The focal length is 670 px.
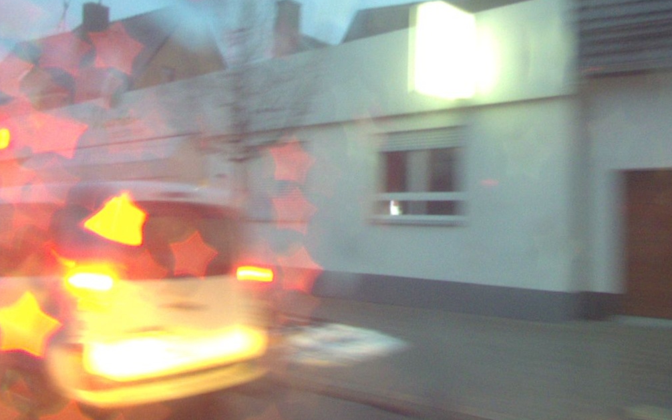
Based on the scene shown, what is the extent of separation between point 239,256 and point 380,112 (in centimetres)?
713

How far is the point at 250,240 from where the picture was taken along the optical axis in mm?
5369

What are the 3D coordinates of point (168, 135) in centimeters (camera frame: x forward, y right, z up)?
(1658, -420, 182)

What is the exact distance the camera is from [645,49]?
9.13 metres

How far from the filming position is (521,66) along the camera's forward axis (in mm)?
10029

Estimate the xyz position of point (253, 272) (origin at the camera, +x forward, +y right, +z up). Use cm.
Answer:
(524, -65, -48)

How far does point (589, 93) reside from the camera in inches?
384

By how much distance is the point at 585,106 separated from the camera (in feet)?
32.0

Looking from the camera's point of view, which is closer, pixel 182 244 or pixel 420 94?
pixel 182 244

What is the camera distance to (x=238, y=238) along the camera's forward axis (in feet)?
17.1

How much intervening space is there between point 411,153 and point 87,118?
11.7m

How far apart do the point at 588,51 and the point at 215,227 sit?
679 cm

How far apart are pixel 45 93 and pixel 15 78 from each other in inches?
236

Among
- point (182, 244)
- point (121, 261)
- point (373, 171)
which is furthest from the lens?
point (373, 171)

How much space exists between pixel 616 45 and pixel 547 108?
123 cm

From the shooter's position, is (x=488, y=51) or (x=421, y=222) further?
(x=421, y=222)

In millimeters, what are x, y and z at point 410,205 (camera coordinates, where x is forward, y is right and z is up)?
(11531, 1281, 83)

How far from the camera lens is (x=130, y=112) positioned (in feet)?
58.3

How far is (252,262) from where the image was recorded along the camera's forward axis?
17.4 ft

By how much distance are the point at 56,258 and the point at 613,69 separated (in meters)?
8.02

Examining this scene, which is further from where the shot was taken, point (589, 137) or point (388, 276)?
point (388, 276)

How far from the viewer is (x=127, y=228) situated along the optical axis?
4.22m

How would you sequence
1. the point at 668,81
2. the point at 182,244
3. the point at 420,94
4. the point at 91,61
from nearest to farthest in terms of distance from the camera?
the point at 182,244 → the point at 668,81 → the point at 420,94 → the point at 91,61
